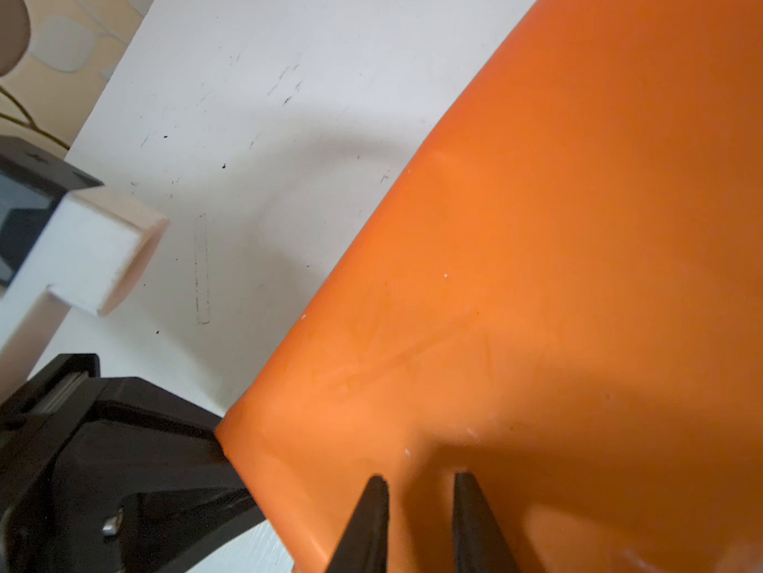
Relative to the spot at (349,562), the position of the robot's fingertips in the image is higher.
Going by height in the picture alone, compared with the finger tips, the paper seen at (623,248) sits higher.
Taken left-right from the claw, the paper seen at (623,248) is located 5.5 centimeters to the right.
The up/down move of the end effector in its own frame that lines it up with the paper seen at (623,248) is 5.1 centimeters up.
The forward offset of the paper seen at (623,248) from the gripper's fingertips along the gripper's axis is 2.9 centimeters.
